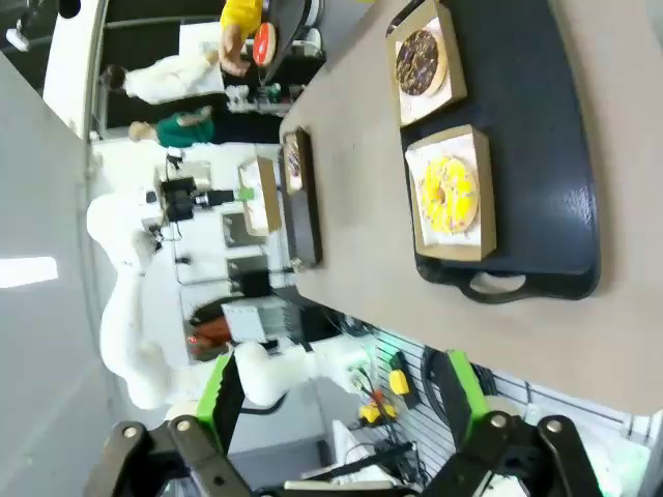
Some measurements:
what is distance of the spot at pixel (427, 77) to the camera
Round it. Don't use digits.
forty-two centimetres
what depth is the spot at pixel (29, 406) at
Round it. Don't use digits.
one hundred seventy-five centimetres
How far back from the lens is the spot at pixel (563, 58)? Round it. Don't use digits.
twenty-seven centimetres
